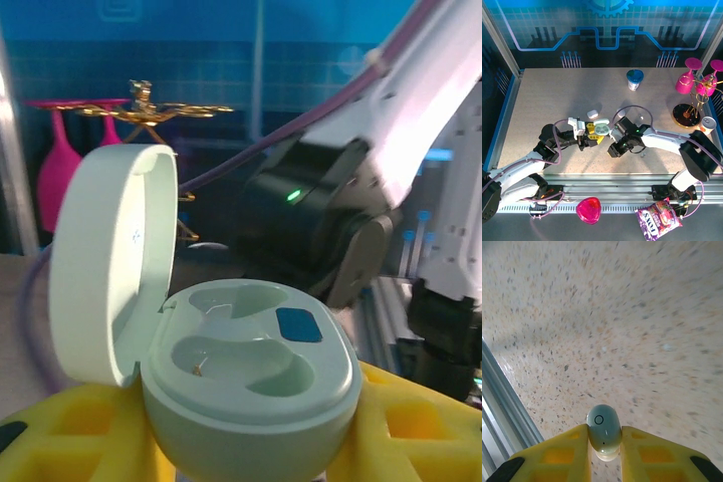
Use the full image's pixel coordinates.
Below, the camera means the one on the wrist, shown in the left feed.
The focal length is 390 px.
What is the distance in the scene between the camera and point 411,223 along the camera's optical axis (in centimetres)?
69.4

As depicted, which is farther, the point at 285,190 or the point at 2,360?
the point at 2,360

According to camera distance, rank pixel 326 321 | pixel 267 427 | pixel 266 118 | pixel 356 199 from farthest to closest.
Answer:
pixel 266 118, pixel 356 199, pixel 326 321, pixel 267 427

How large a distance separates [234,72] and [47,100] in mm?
369

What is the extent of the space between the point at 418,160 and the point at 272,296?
17.8 centimetres

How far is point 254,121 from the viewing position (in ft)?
2.258

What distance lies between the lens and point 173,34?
663 millimetres

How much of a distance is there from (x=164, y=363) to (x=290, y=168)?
181 millimetres

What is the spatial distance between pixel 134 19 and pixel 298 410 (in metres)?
0.757

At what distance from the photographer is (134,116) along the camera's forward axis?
0.514 m

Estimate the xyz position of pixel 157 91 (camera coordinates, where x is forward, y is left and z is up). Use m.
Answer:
(0.701, 0.149, 0.270)

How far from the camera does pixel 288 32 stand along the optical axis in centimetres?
63.0

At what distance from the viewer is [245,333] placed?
7.1 cm

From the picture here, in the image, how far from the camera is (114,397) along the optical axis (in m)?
0.064

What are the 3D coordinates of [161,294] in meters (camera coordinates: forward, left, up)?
(0.093, 0.019, -0.012)

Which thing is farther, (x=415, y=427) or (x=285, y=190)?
(x=285, y=190)

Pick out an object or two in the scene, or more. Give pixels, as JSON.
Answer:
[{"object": "pale charging case", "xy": [255, 390]}]

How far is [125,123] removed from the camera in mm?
733
